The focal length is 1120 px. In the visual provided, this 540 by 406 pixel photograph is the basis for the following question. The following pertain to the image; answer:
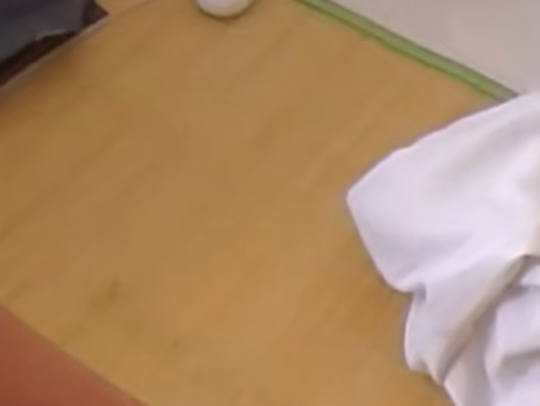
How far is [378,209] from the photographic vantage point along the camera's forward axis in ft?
2.304

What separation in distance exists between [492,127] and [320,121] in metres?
0.176

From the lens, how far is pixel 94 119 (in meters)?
0.862

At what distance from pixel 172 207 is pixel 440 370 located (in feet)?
0.787

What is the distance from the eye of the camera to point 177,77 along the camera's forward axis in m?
0.888

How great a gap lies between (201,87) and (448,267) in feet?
1.051

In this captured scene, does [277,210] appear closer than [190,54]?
Yes

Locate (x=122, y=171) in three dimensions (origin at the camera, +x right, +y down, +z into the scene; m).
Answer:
(-0.106, -0.023, 0.828)

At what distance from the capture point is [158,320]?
0.757 m

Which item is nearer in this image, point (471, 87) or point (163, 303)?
point (163, 303)

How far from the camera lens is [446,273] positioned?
629 mm

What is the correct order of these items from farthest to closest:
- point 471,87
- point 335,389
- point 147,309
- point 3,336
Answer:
point 471,87 → point 147,309 → point 335,389 → point 3,336

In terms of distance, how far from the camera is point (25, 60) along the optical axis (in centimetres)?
87.8

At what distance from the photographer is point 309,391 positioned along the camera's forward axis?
690 mm

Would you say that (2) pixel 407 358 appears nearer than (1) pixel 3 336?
No

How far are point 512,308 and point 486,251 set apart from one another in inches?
1.48

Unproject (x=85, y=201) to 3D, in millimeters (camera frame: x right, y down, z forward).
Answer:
(-131, -1, 815)

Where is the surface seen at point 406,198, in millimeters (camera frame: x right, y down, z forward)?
(84, -3, 689)

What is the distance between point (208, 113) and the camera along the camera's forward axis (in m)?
0.861

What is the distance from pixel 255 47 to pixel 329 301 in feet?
0.842

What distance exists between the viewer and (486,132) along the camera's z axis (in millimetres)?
699

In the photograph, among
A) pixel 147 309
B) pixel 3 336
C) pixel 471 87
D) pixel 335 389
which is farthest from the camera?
pixel 471 87

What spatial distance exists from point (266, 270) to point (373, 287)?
7.4 centimetres
